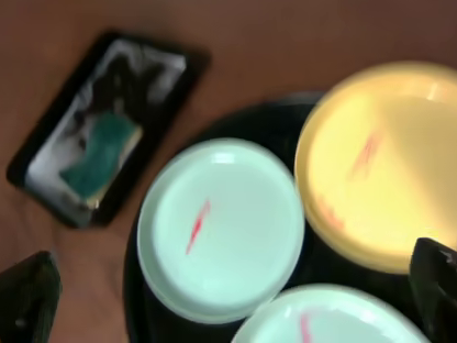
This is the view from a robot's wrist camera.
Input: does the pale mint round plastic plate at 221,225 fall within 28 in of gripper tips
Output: yes
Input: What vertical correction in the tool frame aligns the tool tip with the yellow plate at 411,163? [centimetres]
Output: down by 8.0 cm
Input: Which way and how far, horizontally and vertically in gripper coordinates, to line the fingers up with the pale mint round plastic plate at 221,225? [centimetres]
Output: left by 0.5 cm; down by 16.9 cm
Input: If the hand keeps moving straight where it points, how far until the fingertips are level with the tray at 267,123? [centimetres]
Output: approximately 31.3 cm
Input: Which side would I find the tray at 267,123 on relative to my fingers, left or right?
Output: right
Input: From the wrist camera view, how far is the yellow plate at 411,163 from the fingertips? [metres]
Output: approximately 0.287 m
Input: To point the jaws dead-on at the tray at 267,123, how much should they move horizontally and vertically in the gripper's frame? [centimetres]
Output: right by 4.8 cm; down by 7.9 cm
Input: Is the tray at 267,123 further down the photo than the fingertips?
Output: no
